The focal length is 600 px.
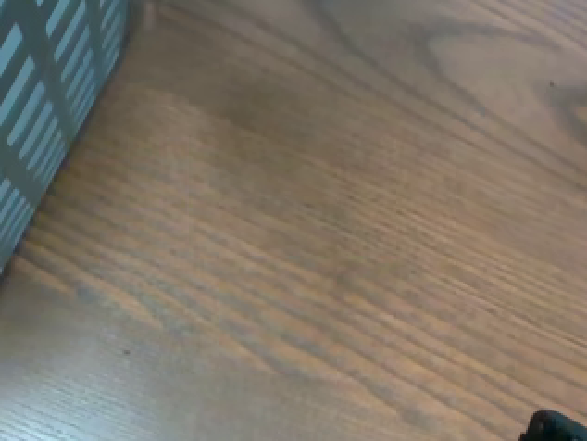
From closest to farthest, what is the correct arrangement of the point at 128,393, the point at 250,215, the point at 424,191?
the point at 128,393, the point at 250,215, the point at 424,191

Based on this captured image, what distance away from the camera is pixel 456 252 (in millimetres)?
418

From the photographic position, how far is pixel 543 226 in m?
0.434

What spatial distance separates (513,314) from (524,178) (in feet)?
0.308

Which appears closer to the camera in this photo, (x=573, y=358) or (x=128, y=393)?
(x=128, y=393)

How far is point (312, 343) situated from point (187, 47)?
213mm

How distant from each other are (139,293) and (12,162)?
0.150 meters

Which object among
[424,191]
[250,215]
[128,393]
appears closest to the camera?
[128,393]

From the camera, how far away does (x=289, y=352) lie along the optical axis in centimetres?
38.4

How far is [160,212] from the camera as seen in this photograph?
1.250 feet

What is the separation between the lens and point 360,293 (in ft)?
1.312

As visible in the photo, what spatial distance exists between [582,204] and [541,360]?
4.44 inches

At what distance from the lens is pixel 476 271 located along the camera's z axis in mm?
419

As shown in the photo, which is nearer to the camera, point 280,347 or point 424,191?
point 280,347

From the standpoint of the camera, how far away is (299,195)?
402mm

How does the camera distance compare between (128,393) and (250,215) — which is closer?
(128,393)

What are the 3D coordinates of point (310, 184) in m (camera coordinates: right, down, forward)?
(0.010, -0.024, 0.405)

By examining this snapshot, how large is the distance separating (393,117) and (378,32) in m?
0.062

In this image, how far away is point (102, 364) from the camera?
14.12 inches

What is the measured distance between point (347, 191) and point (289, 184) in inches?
1.53

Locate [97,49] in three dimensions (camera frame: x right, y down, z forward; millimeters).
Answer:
(-100, -87, 298)

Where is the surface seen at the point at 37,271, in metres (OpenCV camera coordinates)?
(-0.160, 0.032, 0.359)

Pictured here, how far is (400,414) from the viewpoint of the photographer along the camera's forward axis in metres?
0.393
